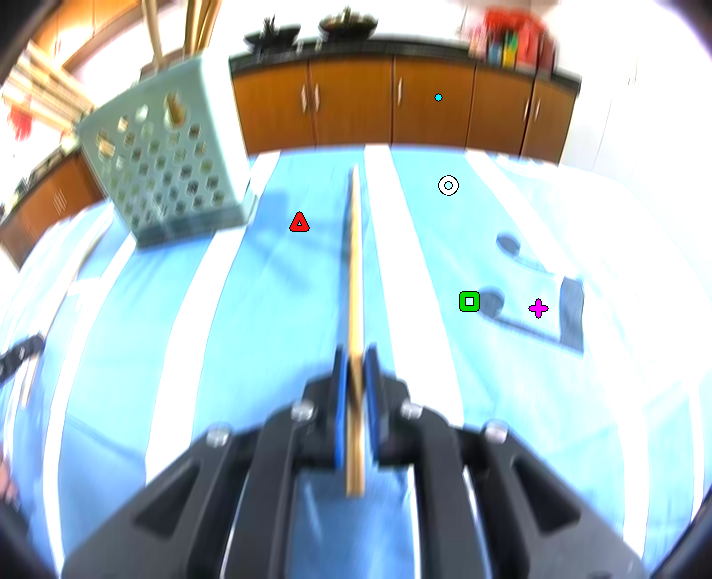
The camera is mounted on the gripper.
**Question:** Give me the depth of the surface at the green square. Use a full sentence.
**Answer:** From the lens, the surface at the green square is about 153mm away.

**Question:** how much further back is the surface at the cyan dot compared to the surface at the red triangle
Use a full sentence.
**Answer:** From the camera, the surface at the cyan dot is more distant than the surface at the red triangle by 831mm.

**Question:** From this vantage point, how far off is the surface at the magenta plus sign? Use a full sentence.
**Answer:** In camera coordinates, the surface at the magenta plus sign has a depth of 147mm.

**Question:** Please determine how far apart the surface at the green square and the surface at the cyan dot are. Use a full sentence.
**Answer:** The real-world distance between the surface at the green square and the surface at the cyan dot is approximately 1334mm.

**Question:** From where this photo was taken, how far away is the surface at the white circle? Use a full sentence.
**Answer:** Measured from the camera, the surface at the white circle is 245mm away.

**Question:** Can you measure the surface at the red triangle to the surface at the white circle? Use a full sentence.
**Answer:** A straight line from the surface at the red triangle to the surface at the white circle would be 149mm long.

